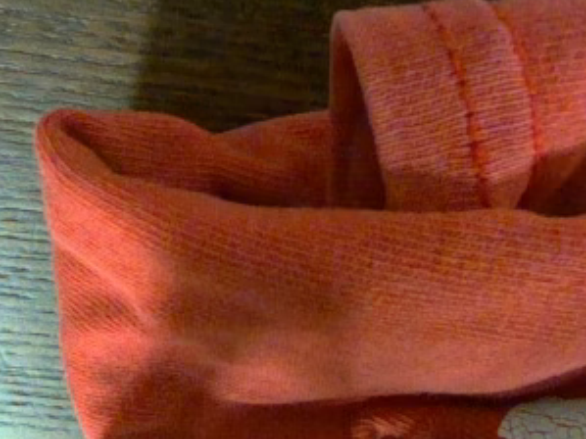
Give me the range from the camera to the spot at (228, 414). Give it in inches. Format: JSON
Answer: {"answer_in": 3.4}
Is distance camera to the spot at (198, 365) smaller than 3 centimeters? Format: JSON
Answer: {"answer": false}
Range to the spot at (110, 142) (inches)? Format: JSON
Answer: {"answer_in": 2.9}
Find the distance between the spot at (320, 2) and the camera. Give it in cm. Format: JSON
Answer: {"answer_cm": 8.6}
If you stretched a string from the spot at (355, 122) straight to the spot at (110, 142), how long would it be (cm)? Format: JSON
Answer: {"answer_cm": 2.9}
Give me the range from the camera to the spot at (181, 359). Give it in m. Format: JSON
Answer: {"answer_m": 0.081}
